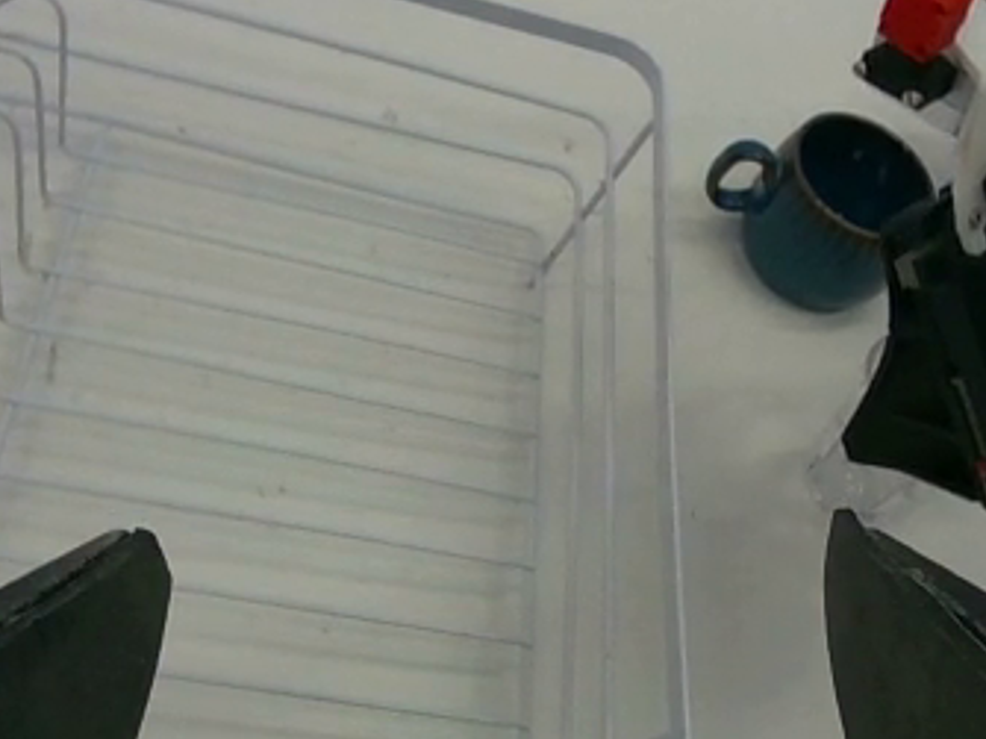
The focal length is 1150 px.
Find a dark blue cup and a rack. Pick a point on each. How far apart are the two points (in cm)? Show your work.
Dark blue cup: pixel (825, 237), depth ~ 51.7 cm
Rack: pixel (242, 245), depth ~ 48.2 cm
Offset across the image ~ 25.4 cm
Depth offset = 51.7 - 48.2 = 3.5 cm
Total distance = sqrt(offset across the image**2 + depth offset**2) = sqrt(25.4**2 + 3.5**2) = 25.6 cm
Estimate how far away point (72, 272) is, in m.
0.45
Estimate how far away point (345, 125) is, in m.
0.54
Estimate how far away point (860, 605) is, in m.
0.13
